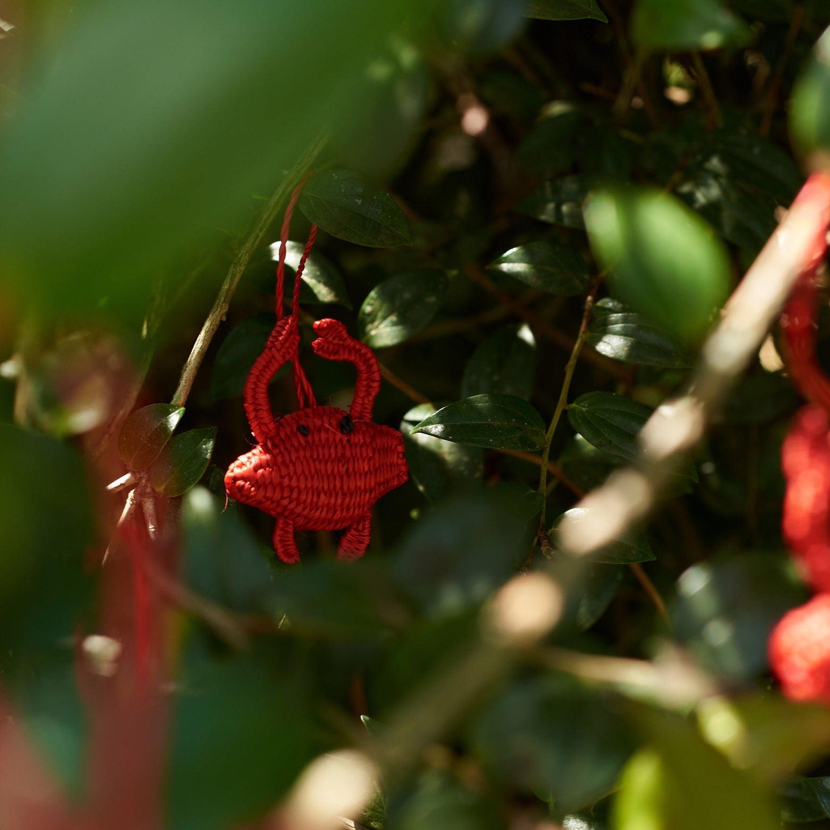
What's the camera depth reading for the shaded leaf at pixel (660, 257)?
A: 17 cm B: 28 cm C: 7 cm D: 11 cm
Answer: B
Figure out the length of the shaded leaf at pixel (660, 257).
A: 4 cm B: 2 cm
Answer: A
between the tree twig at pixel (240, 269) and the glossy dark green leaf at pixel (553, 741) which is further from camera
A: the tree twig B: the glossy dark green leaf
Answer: A
